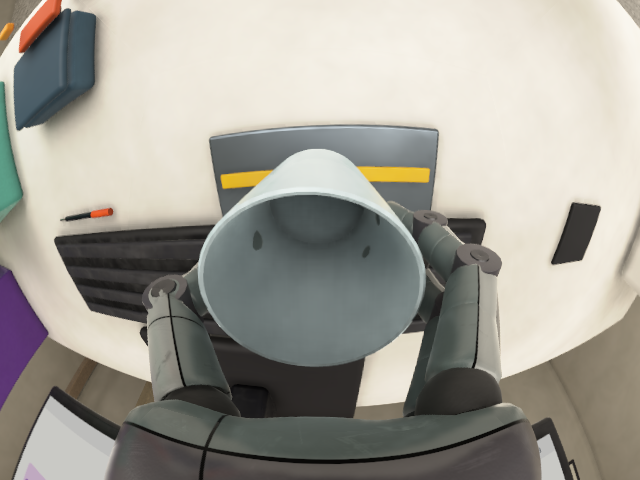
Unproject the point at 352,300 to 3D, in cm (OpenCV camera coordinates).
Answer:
(1.5, 2.8, 11.1)

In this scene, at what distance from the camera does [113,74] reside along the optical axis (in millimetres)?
176

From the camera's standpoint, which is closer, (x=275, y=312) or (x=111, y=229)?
(x=275, y=312)

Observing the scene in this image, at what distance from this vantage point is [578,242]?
0.875 feet

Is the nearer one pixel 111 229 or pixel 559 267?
pixel 111 229

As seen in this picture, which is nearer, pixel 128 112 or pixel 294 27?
pixel 294 27

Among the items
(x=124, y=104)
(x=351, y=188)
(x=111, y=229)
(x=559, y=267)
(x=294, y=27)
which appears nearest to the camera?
(x=351, y=188)

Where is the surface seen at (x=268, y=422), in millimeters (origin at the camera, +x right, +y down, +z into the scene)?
(-9, 31, 33)

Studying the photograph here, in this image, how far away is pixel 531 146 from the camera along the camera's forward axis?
0.213 meters

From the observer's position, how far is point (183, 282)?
81 mm

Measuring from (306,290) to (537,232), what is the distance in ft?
1.230

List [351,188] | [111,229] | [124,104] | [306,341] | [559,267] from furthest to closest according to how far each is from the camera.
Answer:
[559,267] → [111,229] → [124,104] → [306,341] → [351,188]

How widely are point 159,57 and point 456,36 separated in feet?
1.055

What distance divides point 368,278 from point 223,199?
0.661 ft

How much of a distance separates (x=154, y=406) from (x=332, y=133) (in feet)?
0.770

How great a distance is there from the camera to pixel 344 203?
0.151 meters

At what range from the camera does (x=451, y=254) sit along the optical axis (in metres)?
0.077

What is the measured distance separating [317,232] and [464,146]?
0.654ft

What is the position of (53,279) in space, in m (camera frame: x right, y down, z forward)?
(-0.698, 0.103, 0.358)

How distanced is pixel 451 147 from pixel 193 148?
0.927ft

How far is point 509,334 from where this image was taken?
39.2 centimetres

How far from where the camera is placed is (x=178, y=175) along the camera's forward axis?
9.73 inches

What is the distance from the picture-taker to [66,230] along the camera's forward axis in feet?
0.938
